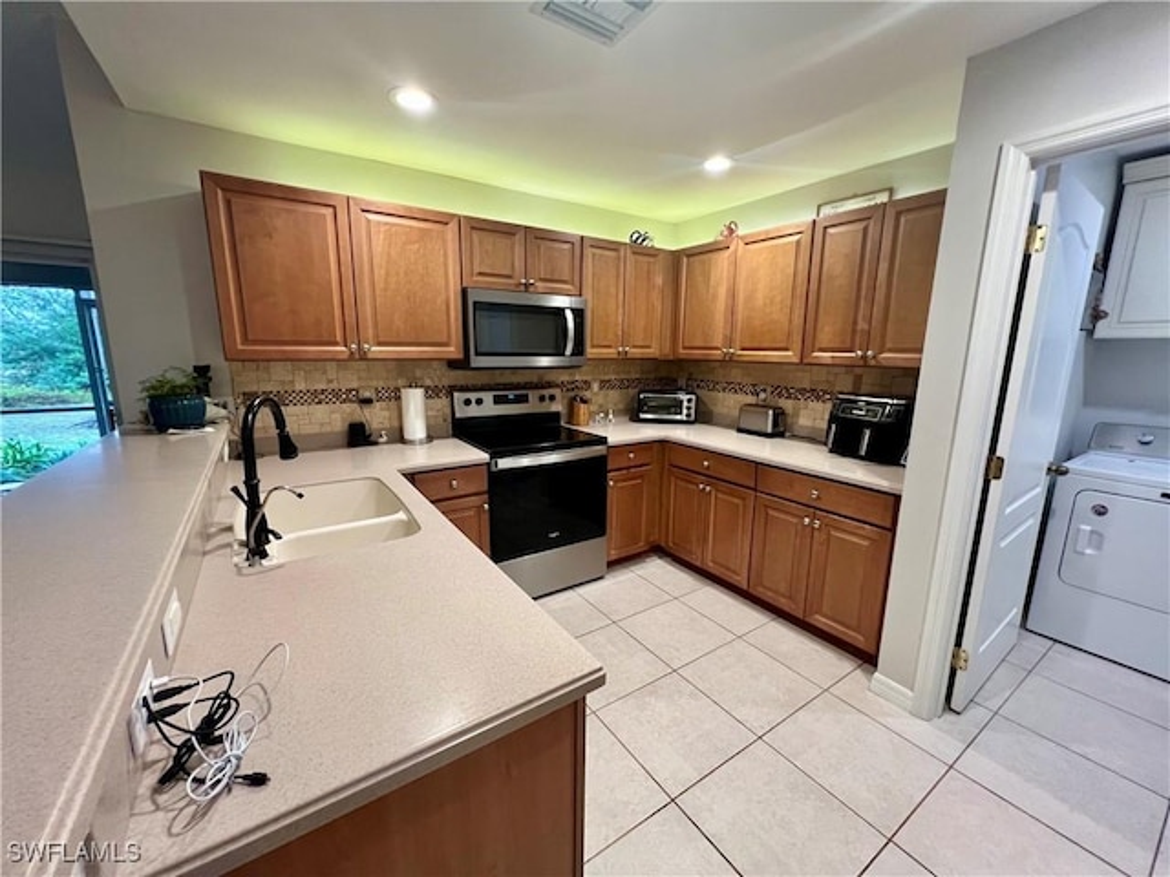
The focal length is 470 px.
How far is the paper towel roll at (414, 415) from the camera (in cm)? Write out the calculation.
Edge pixels: (411, 386), (414, 443)
Actual size ≈ 31.3 cm
Size in the image = √((414 − 411)² + (443 − 386)²) = 57 px
Distance from the camera = focal length × actual size ÷ size in the image = 470 × 31.3 ÷ 57 = 258.1 cm
